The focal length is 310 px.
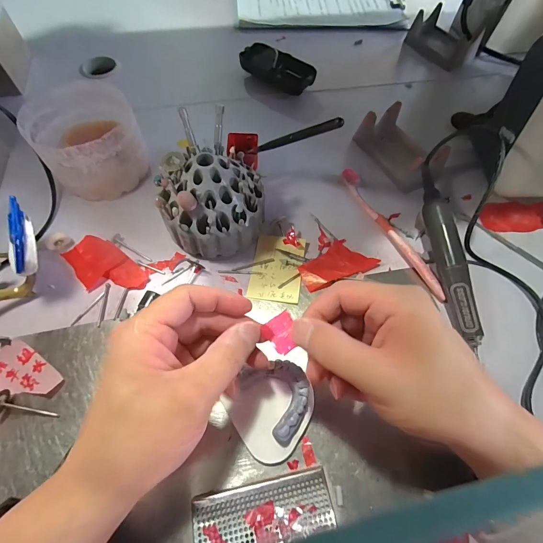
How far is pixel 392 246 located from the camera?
13.40 inches

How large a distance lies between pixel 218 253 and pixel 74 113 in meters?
0.233

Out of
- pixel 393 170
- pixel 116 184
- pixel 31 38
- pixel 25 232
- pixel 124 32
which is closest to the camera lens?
pixel 25 232

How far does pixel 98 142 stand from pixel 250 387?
263 millimetres

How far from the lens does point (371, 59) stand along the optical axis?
516 mm

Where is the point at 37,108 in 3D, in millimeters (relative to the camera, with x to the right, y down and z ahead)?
(-240, -167, 320)

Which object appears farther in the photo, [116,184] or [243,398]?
[116,184]

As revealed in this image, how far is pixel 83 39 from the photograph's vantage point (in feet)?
1.604

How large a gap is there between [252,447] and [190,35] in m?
0.614

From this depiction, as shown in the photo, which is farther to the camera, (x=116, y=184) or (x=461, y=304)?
(x=116, y=184)

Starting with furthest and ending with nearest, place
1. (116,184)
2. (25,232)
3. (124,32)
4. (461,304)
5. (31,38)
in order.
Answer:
(124,32)
(31,38)
(116,184)
(461,304)
(25,232)

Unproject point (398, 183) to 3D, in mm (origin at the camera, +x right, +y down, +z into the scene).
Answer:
(154, -107, 379)

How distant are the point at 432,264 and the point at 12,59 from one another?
600mm

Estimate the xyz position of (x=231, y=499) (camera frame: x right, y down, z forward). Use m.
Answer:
(-0.029, 0.166, 0.227)

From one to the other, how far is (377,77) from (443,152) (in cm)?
22.4

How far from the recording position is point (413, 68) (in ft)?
1.649

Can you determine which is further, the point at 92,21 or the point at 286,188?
the point at 92,21

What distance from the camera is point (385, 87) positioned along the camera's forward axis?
474 millimetres

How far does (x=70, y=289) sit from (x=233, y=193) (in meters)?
0.184

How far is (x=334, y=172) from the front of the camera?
0.382m

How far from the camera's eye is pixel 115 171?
327 mm

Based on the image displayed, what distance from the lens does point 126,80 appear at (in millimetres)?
451

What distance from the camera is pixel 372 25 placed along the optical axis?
542mm
